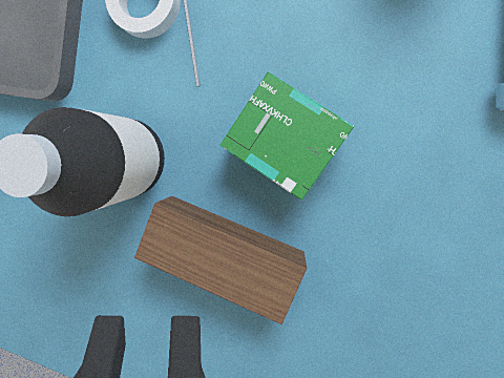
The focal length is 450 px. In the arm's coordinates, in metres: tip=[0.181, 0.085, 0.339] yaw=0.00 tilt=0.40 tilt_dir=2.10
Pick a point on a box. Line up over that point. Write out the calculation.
Box: at (286, 135)
Going straight down, the gripper lands at: (248, 195)
Gap right in the image ≈ 0.027 m
Gap up in the image ≈ 0.043 m
Image right, in the arm's axes = (cos(yaw), sin(yaw)) = (cos(0.00), sin(0.00)) = (1.000, 0.000)
Image up, in the arm's axes = (-sin(yaw), cos(yaw)) = (0.000, 1.000)
Move = gap right × image right + gap up × image up = 0.027 × (1.000, 0.000) + 0.043 × (0.000, 1.000) = (0.027, 0.043) m
Goal = tip + move = (0.181, 0.085) + (0.027, 0.043) = (0.208, 0.128) m
Length of the move = √(0.027² + 0.043²) = 0.051 m
Lined up already (within 0.02 m)? 0.051 ≥ 0.02, so no
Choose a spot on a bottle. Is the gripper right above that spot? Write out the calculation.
Bottle: at (78, 161)
Going straight down, the gripper lands at: (248, 195)
Gap right in the image ≈ -0.078 m
Gap up in the image ≈ 0.028 m
Image right, in the arm's axes = (cos(yaw), sin(yaw)) = (cos(0.00), sin(0.00)) = (1.000, 0.000)
Image up, in the arm's axes = (-sin(yaw), cos(yaw)) = (0.000, 1.000)
Move = gap right × image right + gap up × image up = -0.078 × (1.000, 0.000) + 0.028 × (0.000, 1.000) = (-0.078, 0.028) m
Goal = tip + move = (0.181, 0.085) + (-0.078, 0.028) = (0.103, 0.113) m
Length of the move = √((-0.078)² + 0.028²) = 0.083 m
Lined up (within 0.02 m)? 0.083 ≥ 0.02, so no
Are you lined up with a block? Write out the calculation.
Block: at (223, 257)
Going straight down, the gripper lands at: (248, 195)
Gap right in the image ≈ -0.012 m
Gap up in the image ≈ -0.037 m
Image right, in the arm's axes = (cos(yaw), sin(yaw)) = (cos(0.00), sin(0.00)) = (1.000, 0.000)
Image up, in the arm's axes = (-sin(yaw), cos(yaw)) = (0.000, 1.000)
Move = gap right × image right + gap up × image up = -0.012 × (1.000, 0.000) + (-0.037) × (0.000, 1.000) = (-0.012, -0.037) m
Goal = tip + move = (0.181, 0.085) + (-0.012, -0.037) = (0.169, 0.048) m
Length of the move = √((-0.012)² + (-0.037)²) = 0.039 m
Lined up (within 0.02 m)? 0.039 ≥ 0.02, so no
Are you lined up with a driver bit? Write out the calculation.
Driver bit: at (191, 43)
Going straight down, the gripper lands at: (248, 195)
Gap right in the image ≈ -0.044 m
Gap up in the image ≈ 0.112 m
Image right, in the arm's axes = (cos(yaw), sin(yaw)) = (cos(0.00), sin(0.00)) = (1.000, 0.000)
Image up, in the arm's axes = (-sin(yaw), cos(yaw)) = (0.000, 1.000)
Move = gap right × image right + gap up × image up = -0.044 × (1.000, 0.000) + 0.112 × (0.000, 1.000) = (-0.044, 0.112) m
Goal = tip + move = (0.181, 0.085) + (-0.044, 0.112) = (0.137, 0.197) m
Length of the move = √((-0.044)² + 0.112²) = 0.120 m
Lined up (within 0.02 m)? 0.120 ≥ 0.02, so no
